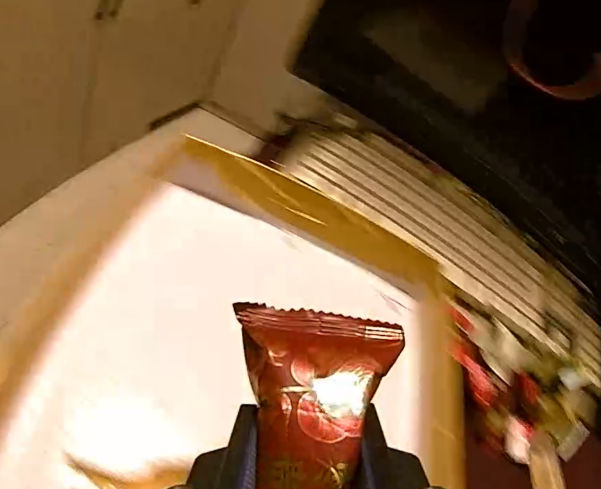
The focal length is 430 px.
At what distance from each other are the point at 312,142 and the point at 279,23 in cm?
133.3

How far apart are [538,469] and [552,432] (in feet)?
0.144

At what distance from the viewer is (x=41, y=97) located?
0.868 m

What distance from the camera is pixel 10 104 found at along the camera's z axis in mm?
783

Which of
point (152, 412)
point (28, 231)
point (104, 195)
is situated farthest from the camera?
point (104, 195)

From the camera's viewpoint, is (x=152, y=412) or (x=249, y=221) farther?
(x=249, y=221)

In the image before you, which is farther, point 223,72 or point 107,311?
point 223,72

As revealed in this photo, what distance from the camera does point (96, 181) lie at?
125.7 centimetres

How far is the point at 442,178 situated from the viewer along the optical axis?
425mm

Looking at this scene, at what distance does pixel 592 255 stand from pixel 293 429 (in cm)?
47.1

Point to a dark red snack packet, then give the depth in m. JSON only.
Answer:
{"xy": [319, 401], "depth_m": 0.098}

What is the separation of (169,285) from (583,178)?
1.326 ft

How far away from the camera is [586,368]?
367mm

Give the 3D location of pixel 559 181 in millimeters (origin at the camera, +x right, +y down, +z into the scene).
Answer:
(270, -76, 388)

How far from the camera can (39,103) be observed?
876mm

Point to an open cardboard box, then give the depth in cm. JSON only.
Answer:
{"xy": [418, 269], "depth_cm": 32.8}

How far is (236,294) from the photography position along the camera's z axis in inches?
10.44

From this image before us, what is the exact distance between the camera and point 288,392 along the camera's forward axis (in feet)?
0.326

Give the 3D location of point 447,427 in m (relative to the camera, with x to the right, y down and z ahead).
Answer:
(0.085, 0.103, 0.219)
